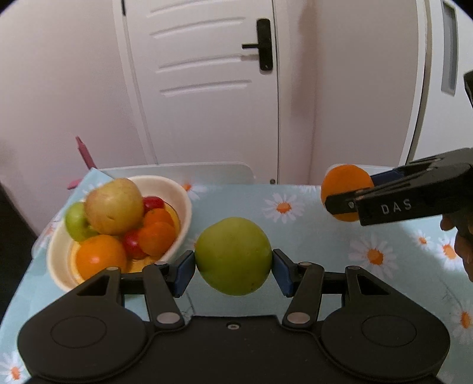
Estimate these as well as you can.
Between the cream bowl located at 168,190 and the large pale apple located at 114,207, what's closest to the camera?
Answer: the large pale apple
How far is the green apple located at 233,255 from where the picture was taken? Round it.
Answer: About 12 centimetres from the camera.
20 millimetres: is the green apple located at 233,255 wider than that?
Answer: yes
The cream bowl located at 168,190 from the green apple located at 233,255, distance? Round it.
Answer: About 19 centimetres.
